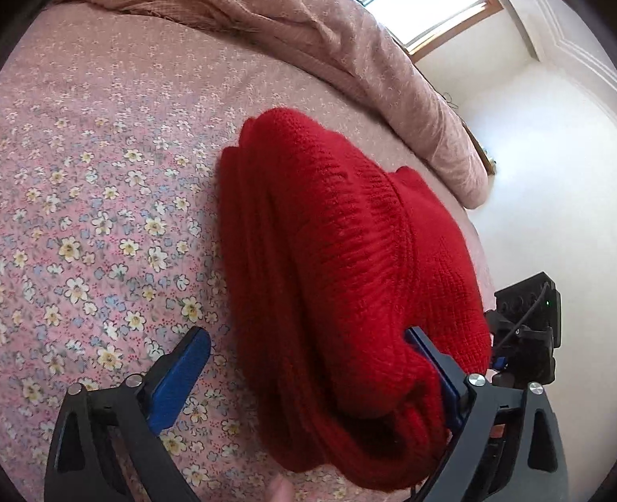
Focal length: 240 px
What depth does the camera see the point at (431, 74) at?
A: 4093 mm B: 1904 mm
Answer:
B
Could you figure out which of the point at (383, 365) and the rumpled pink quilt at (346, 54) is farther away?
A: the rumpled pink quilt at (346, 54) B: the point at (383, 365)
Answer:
A
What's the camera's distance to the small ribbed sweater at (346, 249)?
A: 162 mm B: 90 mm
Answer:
B
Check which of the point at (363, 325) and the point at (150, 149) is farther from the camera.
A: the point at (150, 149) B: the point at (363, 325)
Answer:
A
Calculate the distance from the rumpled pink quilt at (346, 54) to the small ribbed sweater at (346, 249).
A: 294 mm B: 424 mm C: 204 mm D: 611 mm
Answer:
B
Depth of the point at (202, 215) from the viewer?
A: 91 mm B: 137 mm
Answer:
B
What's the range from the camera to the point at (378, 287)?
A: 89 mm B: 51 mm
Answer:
A
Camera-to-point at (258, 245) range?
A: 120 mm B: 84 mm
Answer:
A
